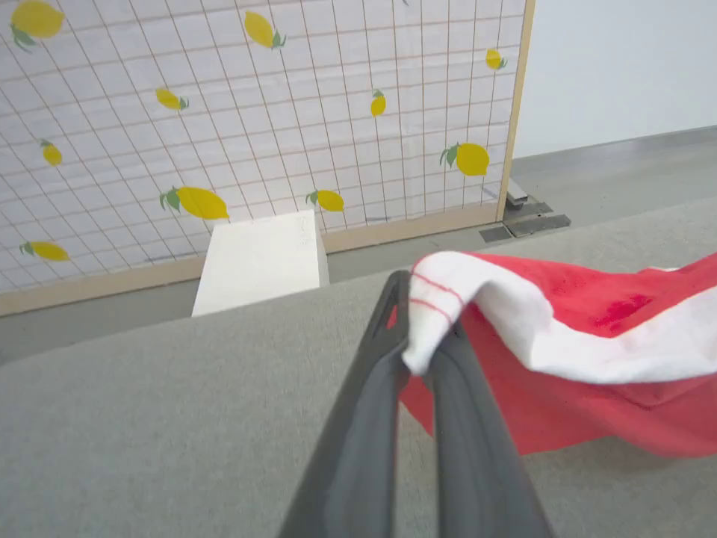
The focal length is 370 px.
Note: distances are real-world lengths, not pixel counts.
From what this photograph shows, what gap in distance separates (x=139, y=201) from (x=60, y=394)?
0.497 meters

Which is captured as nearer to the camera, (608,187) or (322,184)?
(322,184)

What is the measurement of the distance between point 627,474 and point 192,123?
2.346ft

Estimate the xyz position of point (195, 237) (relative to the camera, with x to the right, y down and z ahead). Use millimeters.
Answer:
(-333, -65, 794)

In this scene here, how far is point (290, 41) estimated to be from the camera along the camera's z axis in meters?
0.571

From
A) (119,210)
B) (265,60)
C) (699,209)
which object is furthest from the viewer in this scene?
(119,210)

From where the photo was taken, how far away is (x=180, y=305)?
81.9 centimetres

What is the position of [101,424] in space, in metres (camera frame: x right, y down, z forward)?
(-0.184, 0.112, 0.283)

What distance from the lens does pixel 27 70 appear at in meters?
0.552

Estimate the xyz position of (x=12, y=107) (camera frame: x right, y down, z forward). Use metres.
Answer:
(-0.524, -0.245, 0.583)

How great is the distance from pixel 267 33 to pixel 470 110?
37.3cm

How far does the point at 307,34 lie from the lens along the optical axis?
56.6cm

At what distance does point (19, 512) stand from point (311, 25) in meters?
0.630

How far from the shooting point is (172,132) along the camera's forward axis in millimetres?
643

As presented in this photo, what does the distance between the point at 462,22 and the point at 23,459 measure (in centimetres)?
73.7

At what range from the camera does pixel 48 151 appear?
2.090 ft

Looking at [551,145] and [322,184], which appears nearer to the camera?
[322,184]

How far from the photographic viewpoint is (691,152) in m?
0.985

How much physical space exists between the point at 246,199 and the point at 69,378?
0.483m

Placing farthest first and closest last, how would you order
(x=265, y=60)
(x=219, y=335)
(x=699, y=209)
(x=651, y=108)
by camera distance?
1. (x=651, y=108)
2. (x=265, y=60)
3. (x=699, y=209)
4. (x=219, y=335)

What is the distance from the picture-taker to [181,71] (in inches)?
22.89

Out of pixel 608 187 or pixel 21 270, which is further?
pixel 608 187

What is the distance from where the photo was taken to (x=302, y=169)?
0.721 metres
